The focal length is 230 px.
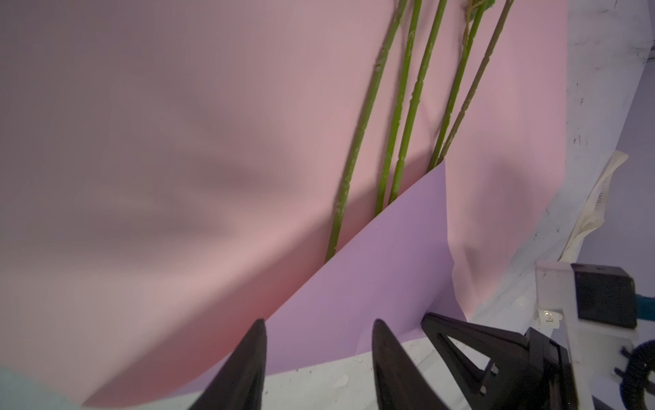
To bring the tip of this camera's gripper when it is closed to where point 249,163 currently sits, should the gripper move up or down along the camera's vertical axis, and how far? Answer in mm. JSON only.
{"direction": "up", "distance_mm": 71}

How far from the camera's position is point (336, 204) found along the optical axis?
0.528 ft

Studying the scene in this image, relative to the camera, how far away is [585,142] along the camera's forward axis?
0.387m

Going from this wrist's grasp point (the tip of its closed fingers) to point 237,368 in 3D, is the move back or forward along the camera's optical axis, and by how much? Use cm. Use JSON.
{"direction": "back", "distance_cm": 2.6}

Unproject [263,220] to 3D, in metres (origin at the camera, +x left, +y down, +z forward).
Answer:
(0.035, 0.010, 0.138)

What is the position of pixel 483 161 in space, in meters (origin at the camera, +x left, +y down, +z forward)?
(-0.171, -0.040, 0.243)

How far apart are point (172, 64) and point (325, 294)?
0.156 meters

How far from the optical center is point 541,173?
32.3 cm

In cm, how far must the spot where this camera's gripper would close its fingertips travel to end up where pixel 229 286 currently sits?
6.8

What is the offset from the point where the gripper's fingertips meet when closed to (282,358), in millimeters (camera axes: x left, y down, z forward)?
(27, 54, 71)

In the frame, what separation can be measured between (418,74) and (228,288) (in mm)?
191

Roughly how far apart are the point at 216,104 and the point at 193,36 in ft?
0.090

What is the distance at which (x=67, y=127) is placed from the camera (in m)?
0.091

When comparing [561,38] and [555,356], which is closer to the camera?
[555,356]

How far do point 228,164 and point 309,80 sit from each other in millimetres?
65

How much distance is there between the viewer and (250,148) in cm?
12.6

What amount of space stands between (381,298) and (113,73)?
0.218 metres

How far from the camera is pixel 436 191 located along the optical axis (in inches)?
8.29

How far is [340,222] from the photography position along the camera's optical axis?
164mm

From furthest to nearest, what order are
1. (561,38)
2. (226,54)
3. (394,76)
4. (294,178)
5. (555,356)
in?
(561,38) → (555,356) → (394,76) → (294,178) → (226,54)

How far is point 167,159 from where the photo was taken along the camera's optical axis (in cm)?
10.9

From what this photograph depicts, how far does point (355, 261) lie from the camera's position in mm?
180

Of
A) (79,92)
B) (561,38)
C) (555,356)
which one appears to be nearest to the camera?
(79,92)

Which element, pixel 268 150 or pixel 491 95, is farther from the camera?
pixel 491 95

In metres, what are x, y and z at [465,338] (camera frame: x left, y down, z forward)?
(-0.130, 0.115, 0.208)

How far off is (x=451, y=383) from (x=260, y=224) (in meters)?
0.348
